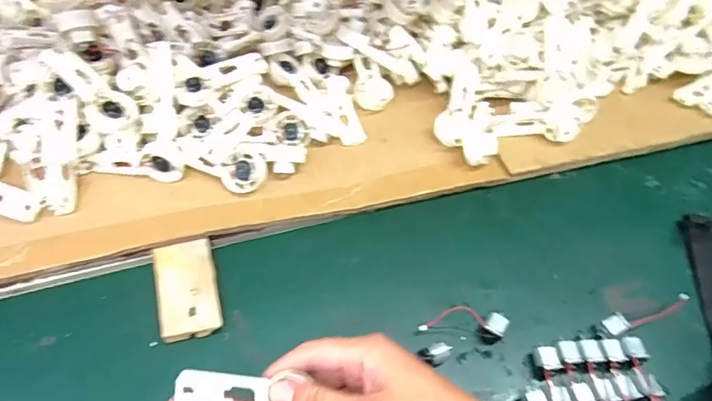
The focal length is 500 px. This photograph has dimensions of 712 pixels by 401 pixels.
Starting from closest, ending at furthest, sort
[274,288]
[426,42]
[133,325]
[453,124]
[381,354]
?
[381,354] < [133,325] < [274,288] < [453,124] < [426,42]

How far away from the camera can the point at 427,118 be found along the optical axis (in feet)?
1.913

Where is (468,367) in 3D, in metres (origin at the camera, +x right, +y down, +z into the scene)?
(0.095, 0.142, 0.425)

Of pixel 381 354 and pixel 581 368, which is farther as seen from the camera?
pixel 581 368

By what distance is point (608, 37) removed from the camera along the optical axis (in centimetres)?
63.6

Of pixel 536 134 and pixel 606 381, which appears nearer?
pixel 606 381

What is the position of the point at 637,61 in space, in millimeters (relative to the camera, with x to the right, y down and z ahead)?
(345, -170, 654)

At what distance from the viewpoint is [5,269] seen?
40.6 centimetres

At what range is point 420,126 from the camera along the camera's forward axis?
574mm

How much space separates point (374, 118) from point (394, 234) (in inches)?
5.62

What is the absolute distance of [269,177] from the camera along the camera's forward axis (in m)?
0.486

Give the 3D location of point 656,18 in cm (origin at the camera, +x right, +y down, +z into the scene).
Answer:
(34.4, -20.8, 61.5)

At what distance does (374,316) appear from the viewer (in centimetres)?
45.5

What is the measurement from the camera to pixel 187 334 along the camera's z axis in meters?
0.400

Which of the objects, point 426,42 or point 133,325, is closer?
point 133,325

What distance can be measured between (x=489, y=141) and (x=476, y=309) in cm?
17.2

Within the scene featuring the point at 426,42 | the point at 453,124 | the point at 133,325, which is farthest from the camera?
the point at 426,42

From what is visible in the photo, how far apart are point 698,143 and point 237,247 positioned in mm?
543

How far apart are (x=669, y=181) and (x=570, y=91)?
0.510 ft

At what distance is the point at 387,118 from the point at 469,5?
0.481 ft

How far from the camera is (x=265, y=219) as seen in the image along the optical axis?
18.13 inches

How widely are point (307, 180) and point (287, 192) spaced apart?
0.086 feet

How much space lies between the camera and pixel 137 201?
1.508 ft
